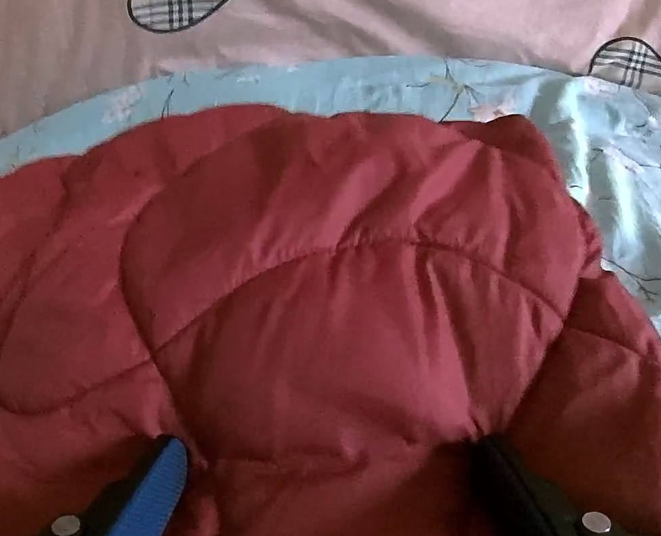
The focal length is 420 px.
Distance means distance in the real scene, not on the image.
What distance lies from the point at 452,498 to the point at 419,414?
2.3cm

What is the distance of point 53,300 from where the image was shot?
131 millimetres

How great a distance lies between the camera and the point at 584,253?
13.8 cm

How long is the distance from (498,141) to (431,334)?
0.14 meters

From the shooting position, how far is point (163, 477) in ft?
0.28

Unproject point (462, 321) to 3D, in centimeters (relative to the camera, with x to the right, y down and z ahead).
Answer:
(3.7, 1.5, 11.3)

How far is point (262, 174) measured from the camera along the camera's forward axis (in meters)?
0.15

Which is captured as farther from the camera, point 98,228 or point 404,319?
point 98,228

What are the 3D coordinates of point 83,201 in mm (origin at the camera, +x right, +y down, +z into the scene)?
(-119, -36, 175)

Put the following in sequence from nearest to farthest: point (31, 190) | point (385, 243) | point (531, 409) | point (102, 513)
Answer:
point (102, 513)
point (531, 409)
point (385, 243)
point (31, 190)

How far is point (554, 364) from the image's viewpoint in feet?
0.35

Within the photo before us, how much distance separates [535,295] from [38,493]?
167mm

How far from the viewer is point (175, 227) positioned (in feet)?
0.47

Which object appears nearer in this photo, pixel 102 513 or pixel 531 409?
pixel 102 513

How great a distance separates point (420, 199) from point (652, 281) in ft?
0.64

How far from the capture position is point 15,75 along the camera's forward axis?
0.45 meters

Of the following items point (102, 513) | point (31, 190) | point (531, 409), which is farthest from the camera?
point (31, 190)

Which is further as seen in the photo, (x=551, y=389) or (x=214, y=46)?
(x=214, y=46)

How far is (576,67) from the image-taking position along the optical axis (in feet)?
1.41

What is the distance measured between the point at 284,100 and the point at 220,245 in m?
0.34

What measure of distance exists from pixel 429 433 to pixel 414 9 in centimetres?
47.3

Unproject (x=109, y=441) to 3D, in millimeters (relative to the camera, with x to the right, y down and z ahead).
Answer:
(-67, 50, 104)

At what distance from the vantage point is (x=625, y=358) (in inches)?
3.93
